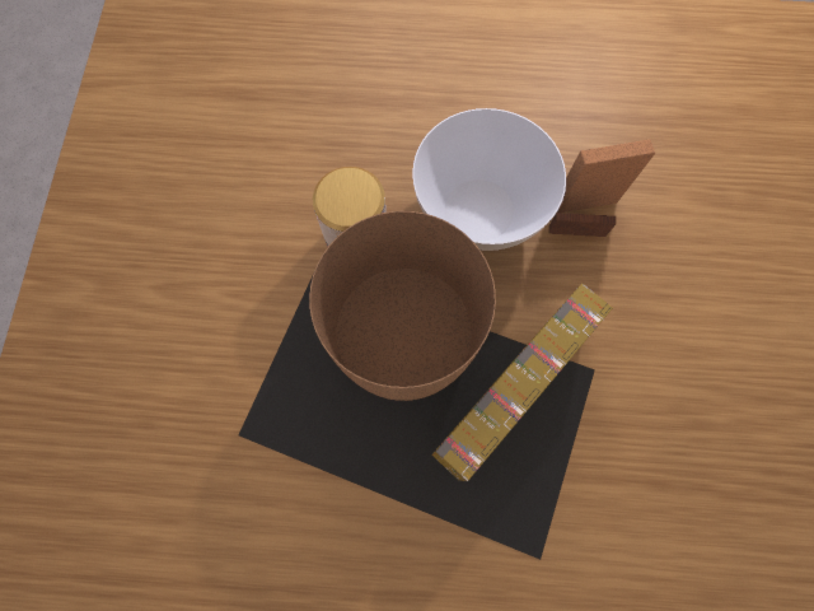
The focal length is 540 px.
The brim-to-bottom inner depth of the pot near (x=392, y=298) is 13.2 cm.
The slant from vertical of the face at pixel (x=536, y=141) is 13 deg.
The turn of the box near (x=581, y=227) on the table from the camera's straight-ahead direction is 86 deg.
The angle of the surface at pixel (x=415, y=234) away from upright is 2 deg.
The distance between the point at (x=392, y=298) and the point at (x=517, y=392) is 19.1 cm.
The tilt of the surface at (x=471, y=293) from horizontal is 86 deg.
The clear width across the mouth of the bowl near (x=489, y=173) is 16.1 cm.
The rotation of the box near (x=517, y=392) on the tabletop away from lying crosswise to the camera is 47 deg.
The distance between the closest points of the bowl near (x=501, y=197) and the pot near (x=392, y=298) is 1.3 cm.
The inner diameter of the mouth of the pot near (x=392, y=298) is 16.6 cm.
